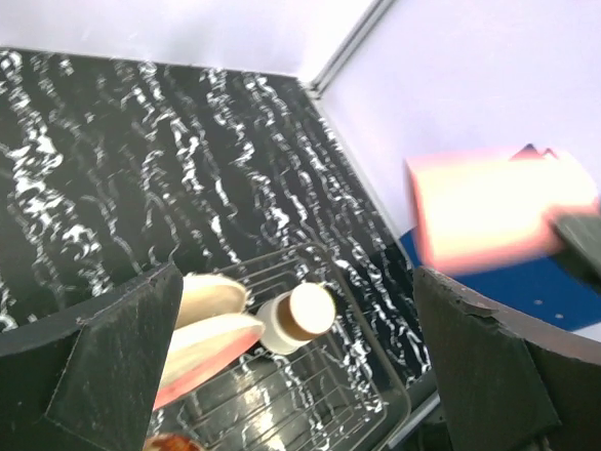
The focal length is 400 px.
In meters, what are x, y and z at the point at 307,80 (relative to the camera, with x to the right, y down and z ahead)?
(0.017, -0.360, 0.987)

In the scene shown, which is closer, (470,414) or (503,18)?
(470,414)

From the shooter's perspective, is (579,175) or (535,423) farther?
(579,175)

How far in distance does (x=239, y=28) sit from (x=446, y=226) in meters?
0.658

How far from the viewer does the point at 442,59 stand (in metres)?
0.793

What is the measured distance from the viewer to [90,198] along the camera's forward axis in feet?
1.733

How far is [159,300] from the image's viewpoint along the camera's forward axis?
0.411 ft

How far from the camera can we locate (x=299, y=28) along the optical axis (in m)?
0.830

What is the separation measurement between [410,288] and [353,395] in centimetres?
27.1

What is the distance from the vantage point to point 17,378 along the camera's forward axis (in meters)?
0.063

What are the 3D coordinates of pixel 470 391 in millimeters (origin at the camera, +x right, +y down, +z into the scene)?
(44, 43, 102)

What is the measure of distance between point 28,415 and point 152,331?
0.053 metres

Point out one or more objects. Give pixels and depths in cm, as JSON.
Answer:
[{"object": "held tumbler", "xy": [497, 209], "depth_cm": 24.7}, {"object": "cup", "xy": [297, 318], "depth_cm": 47.5}, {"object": "plates", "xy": [205, 326], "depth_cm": 30.1}]

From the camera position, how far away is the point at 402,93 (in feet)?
2.849

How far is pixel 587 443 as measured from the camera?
6.4 centimetres

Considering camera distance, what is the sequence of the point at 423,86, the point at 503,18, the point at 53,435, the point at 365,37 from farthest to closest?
the point at 365,37, the point at 423,86, the point at 503,18, the point at 53,435

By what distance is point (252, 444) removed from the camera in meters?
0.480

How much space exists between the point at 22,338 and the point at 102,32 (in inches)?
27.23
